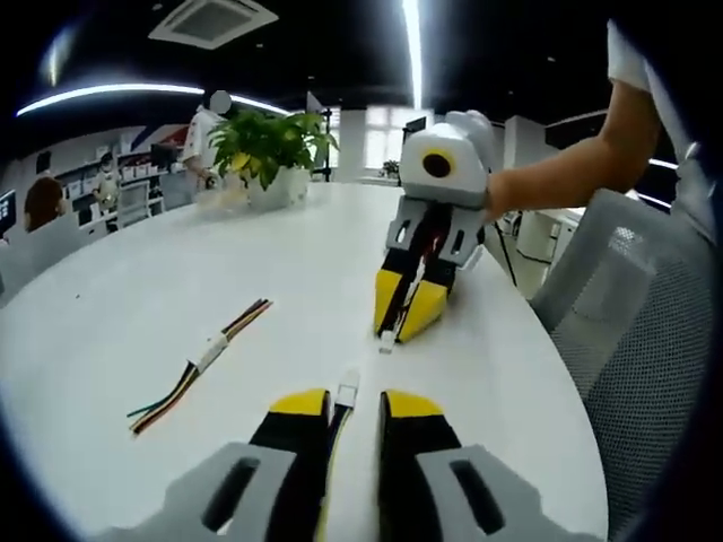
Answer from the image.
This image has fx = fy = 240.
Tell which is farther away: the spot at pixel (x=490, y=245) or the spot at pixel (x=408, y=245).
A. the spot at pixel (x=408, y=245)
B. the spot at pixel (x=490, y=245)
B.
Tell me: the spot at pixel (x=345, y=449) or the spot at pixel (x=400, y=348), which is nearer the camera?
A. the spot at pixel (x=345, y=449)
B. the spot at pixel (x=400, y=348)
A.
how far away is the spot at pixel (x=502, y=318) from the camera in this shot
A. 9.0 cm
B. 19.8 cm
B.
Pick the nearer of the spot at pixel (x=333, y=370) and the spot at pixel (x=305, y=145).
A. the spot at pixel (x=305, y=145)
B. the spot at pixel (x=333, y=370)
B.
